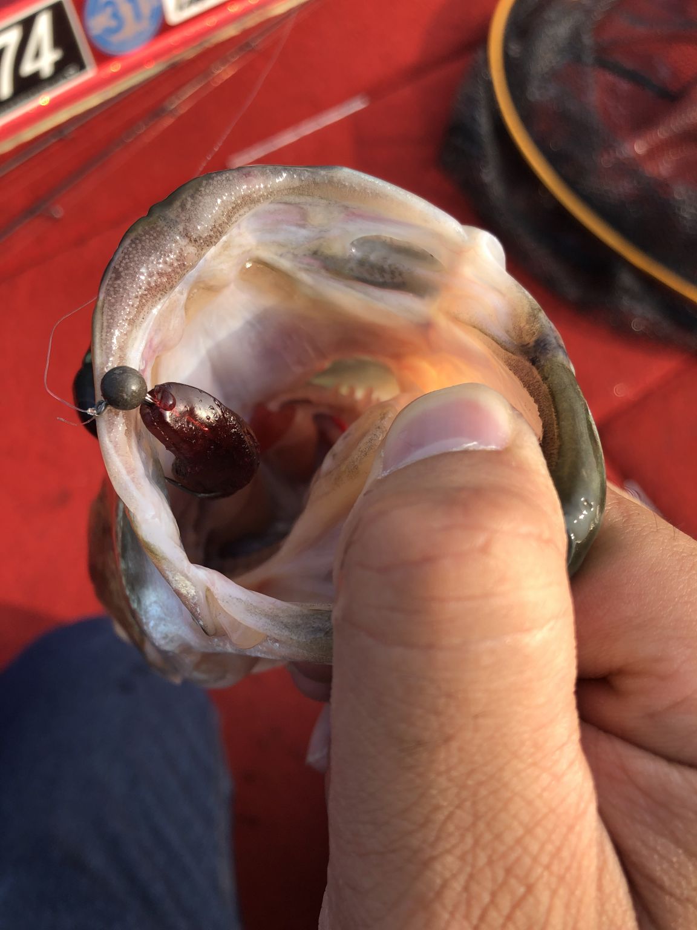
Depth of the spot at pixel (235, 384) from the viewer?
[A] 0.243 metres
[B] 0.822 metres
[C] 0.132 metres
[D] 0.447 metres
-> C
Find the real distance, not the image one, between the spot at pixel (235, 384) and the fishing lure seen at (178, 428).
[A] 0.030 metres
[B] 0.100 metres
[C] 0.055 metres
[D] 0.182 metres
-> A
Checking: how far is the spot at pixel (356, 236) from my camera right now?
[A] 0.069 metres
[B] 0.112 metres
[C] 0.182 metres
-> B
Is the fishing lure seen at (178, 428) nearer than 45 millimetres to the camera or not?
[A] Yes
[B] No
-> B
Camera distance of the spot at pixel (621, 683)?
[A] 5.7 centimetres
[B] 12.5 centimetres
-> B
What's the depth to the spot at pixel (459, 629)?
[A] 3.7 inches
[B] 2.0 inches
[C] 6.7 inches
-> A
